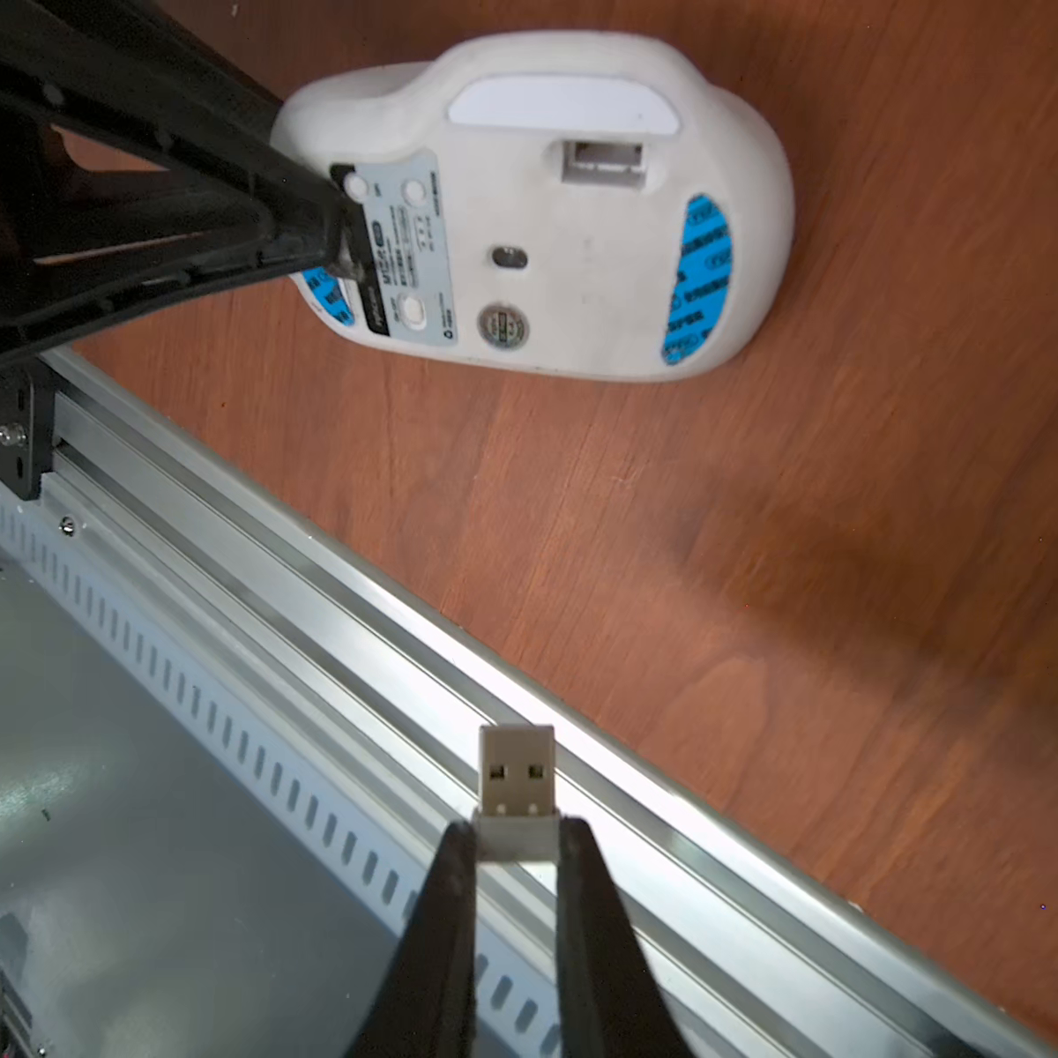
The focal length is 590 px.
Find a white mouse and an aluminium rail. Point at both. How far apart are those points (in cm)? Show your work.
White mouse: at (577, 230), depth: about 12.2 cm
Aluminium rail: at (347, 642), depth: about 22.7 cm
Offset in the image plane: about 12.6 cm
Depth offset = 22.7 - 12.2 = 10.5 cm
Straight-line distance = sqrt(offset in the image plane^2 + depth offset^2) = sqrt(12.6^2 + 10.5^2) = 16.4 cm
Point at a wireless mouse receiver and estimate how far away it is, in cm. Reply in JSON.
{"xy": [517, 770], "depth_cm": 9.8}
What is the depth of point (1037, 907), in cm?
13.6
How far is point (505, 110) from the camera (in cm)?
11.2
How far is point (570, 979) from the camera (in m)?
0.074
